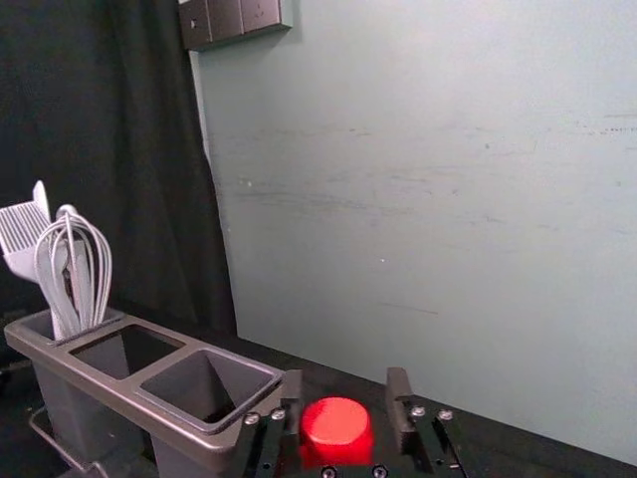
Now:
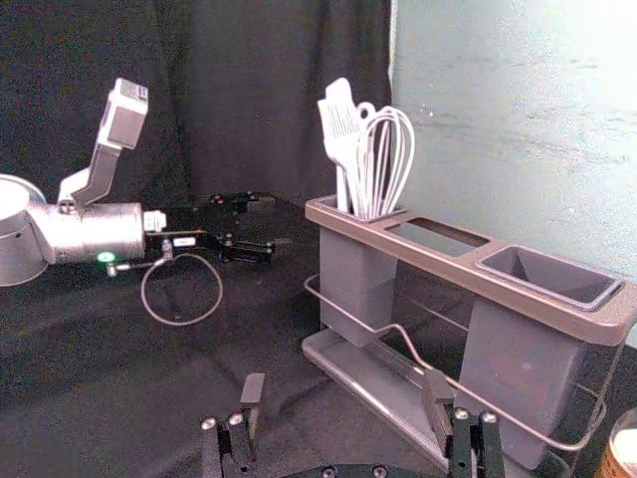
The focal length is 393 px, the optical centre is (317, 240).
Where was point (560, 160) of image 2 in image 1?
[362, 216]
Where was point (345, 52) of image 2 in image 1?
[153, 132]
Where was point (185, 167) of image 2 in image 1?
out of view
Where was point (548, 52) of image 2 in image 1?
[331, 123]
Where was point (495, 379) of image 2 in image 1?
out of view
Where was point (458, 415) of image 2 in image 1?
on the gripper
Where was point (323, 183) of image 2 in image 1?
[154, 265]
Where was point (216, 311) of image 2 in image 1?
out of view
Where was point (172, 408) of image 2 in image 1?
out of view
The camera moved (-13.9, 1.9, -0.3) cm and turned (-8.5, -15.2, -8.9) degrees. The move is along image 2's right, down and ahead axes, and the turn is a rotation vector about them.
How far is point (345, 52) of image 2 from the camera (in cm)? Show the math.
In image 1: (153, 132)
Lens distortion: small
With the camera's turn undone = (153, 132) rotated by (8.5, 15.2, 8.9) degrees = (282, 59)
Parallax in x = 282 - 345 = -63 px
Pixels from centre = 282 - 317 = -35 px
Depth = (focal length * move right - pixels from centre * move ahead) / parallax = (393 * (-13.9) - (-35) * (-0.3)) / (-63) = (-5462.7 - 10.5) / (-63) = -5473.2 / (-63) = 86.9 cm
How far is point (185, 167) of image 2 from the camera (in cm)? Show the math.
In image 1: out of view, so can't triangulate
Estimated depth ≈ 81.8 cm
